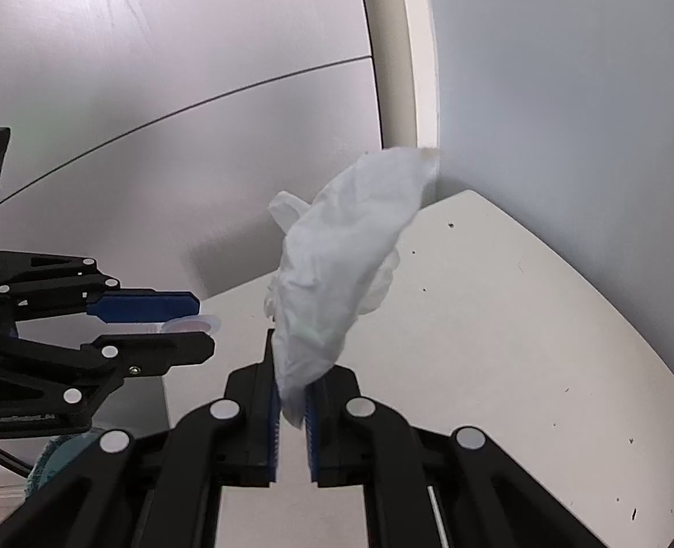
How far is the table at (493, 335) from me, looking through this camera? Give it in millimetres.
Roughly 265 mm
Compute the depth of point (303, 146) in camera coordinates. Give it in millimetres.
Roughly 363 mm
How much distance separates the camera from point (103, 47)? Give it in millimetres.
Roughly 209 mm
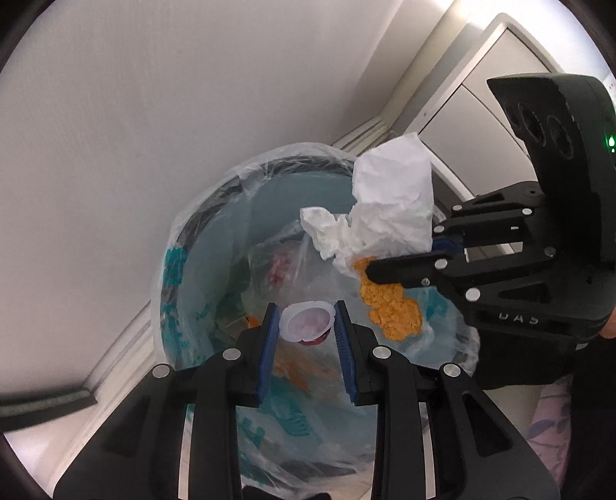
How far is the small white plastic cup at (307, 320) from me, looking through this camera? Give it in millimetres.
Roughly 129 mm
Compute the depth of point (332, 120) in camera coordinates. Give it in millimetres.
Roughly 352 mm
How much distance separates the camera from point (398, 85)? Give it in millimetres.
Roughly 449 mm
